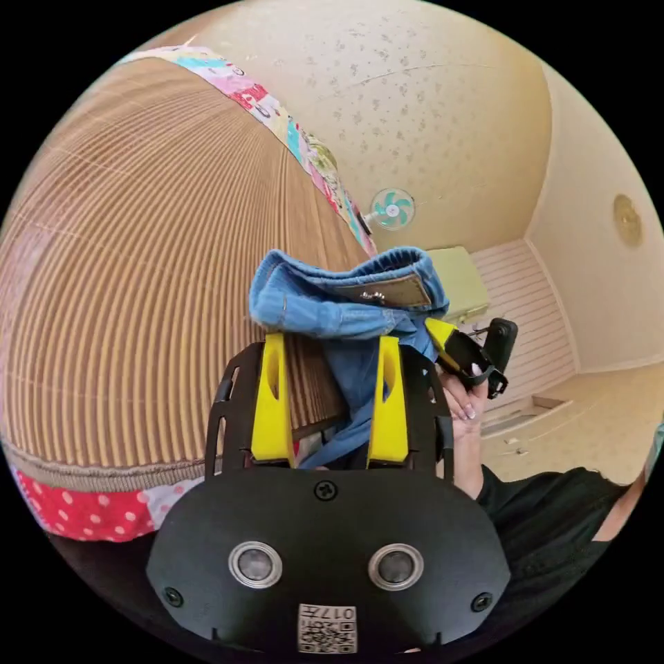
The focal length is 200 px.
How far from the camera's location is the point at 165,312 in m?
0.115

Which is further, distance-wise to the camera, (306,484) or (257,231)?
(257,231)

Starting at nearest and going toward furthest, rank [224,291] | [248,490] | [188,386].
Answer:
[248,490], [188,386], [224,291]

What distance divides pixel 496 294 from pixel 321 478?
2.945 m

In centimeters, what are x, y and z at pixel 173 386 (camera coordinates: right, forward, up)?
(-11.4, 10.8, -3.4)

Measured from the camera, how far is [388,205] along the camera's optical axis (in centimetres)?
128.7

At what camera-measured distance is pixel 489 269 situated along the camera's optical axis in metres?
2.068

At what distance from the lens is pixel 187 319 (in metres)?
0.132

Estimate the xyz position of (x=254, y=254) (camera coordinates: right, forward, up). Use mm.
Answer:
(-106, 228, 109)

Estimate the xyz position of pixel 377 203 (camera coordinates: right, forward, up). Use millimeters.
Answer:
(327, 1296, 1053)

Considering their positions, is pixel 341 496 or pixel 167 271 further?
pixel 167 271

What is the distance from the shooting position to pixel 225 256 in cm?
18.5

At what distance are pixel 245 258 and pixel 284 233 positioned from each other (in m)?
0.136

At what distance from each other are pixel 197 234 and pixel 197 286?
0.062m

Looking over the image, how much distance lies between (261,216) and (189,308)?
0.210m

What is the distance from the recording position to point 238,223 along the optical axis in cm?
21.3

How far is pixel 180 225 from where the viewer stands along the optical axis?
13.5cm

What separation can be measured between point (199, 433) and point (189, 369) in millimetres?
48

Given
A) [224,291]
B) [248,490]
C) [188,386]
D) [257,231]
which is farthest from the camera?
[257,231]

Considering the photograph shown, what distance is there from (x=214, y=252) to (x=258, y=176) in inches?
9.57

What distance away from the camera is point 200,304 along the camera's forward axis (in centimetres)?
14.6

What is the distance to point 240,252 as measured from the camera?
0.678 feet

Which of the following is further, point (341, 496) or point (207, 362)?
point (207, 362)
